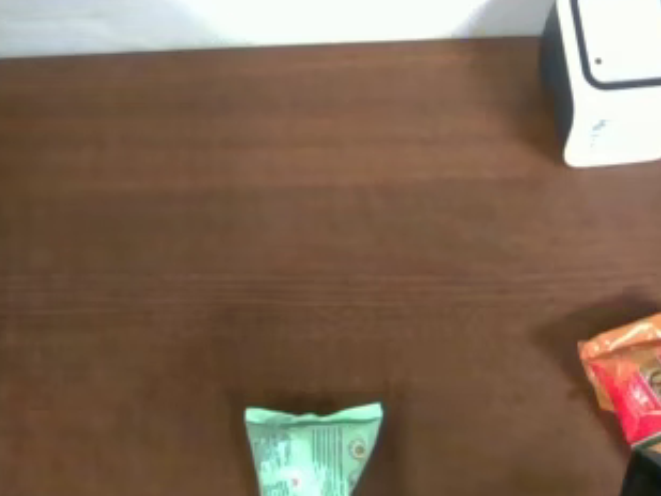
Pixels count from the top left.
Q1. Say the depth of the point at column 144, row 396.
[A] 22.8 centimeters [B] 32.6 centimeters [C] 66.5 centimeters [D] 46.6 centimeters
A1. [D] 46.6 centimeters

Q2. How far would I have to move to get from the point at column 95, row 3 to the point at column 123, row 283 in a straight line?
[A] 56.2 centimeters [B] 16.4 centimeters [C] 37.3 centimeters [D] 24.7 centimeters
A2. [D] 24.7 centimeters

Q3. Depth estimate for the point at column 332, row 253, please.
[A] 52.0 centimeters [B] 105.3 centimeters
A3. [A] 52.0 centimeters

Q4. Given the point at column 95, row 3 and the point at column 465, row 364, return the one farther from the camera.
[A] the point at column 95, row 3 [B] the point at column 465, row 364
A4. [A] the point at column 95, row 3

Q5. Depth reading at the point at column 123, row 283?
[A] 111.4 centimeters [B] 50.6 centimeters
A5. [B] 50.6 centimeters

Q6. In this image, is the point at column 531, row 137 over 90 centimeters away from the camera?
[A] No [B] Yes
A6. [A] No

